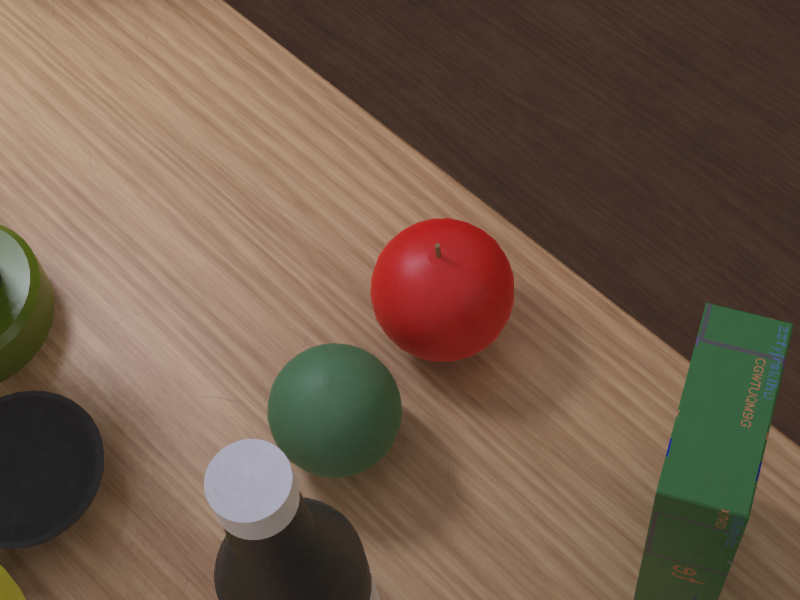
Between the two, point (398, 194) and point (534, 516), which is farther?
point (398, 194)

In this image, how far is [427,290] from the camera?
0.693m

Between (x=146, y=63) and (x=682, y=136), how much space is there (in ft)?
2.733

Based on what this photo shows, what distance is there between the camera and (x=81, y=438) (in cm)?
72.9

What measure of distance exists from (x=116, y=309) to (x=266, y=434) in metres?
0.117

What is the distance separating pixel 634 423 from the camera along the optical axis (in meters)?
0.720

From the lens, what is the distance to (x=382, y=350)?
75.2 centimetres

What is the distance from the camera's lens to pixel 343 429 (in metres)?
0.668

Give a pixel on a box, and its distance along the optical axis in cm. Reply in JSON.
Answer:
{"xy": [713, 455], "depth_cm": 52.3}

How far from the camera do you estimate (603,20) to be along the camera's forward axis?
163.8cm

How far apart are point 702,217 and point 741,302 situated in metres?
0.108

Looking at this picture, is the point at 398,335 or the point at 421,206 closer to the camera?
the point at 398,335

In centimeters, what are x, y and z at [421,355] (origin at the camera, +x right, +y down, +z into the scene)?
(1.1, 2.8, 71.5)

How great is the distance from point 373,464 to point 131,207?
8.94 inches

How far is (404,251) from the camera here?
2.311 ft

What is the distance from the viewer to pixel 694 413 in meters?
0.531

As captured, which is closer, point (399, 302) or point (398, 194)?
point (399, 302)

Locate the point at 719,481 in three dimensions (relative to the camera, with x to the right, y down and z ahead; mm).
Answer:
(117, 67, 518)
